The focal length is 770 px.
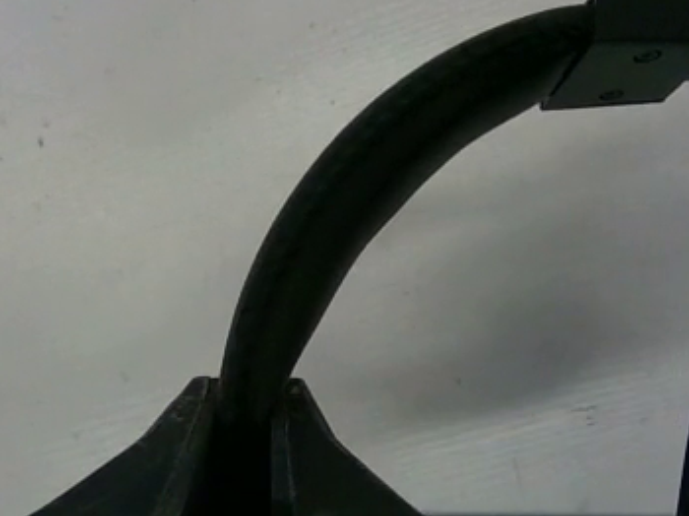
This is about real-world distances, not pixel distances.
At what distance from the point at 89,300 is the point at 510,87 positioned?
0.755ft

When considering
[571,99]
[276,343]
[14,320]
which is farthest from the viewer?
[14,320]

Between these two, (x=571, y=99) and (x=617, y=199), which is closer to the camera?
(x=571, y=99)

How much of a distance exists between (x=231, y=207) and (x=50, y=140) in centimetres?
7.8

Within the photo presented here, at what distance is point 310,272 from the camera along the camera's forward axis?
0.390 feet

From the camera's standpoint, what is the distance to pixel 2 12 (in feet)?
0.994

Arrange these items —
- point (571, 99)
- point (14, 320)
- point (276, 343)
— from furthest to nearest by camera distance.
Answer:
point (14, 320) → point (571, 99) → point (276, 343)

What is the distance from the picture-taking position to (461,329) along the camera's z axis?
0.318 metres

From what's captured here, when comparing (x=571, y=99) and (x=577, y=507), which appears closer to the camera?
(x=571, y=99)

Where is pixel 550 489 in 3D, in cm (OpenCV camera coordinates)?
(8.5, 9.7, 32.2)

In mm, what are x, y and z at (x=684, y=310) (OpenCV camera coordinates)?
(137, 22, 323)

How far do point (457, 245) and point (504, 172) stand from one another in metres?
0.034

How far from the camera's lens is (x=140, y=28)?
1.005 feet

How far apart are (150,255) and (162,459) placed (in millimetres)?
221

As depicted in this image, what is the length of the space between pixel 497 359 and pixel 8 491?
213mm

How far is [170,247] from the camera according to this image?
0.310m

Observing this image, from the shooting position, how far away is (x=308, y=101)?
31.1 cm

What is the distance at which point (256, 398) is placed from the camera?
117mm

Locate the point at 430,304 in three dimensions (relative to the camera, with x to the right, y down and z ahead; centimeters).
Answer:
(3.4, 1.9, 31.7)

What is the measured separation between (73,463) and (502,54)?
261 millimetres

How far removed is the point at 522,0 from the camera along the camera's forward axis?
1.032 ft

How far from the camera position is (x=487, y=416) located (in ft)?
1.049

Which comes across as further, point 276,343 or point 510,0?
point 510,0
